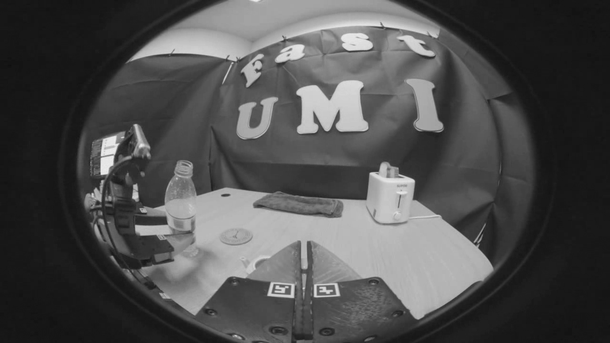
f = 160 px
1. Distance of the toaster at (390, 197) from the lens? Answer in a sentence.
The z-distance from the camera to the toaster at (390, 197) is 40.1 cm.
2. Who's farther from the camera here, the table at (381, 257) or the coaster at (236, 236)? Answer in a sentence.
Of the table at (381, 257) and the coaster at (236, 236), the more distant from the viewpoint is the coaster.
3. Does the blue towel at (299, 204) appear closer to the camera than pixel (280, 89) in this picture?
yes
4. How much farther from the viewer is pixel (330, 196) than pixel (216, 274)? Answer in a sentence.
Relative to pixel (216, 274), pixel (330, 196) is further back by 53.4 cm.
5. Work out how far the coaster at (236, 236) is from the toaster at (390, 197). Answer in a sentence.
Going straight from the coaster at (236, 236) to the toaster at (390, 197) covers 45.6 cm.
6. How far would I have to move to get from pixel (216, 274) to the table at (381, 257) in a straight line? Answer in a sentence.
In the real scene, pixel (216, 274) and the table at (381, 257) are separated by 34.3 cm, point to point.
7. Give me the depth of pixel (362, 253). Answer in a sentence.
Pixel (362, 253) is at a depth of 28.6 cm.
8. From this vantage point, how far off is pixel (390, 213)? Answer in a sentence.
Looking through the camera, pixel (390, 213) is about 40.5 cm away.
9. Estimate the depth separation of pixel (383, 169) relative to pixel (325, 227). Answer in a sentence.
Pixel (383, 169) is more remote from the camera than pixel (325, 227) by 7.3 cm.
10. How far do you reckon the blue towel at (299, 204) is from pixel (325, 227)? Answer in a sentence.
Between the blue towel at (299, 204) and pixel (325, 227), the distance is 18.4 cm.
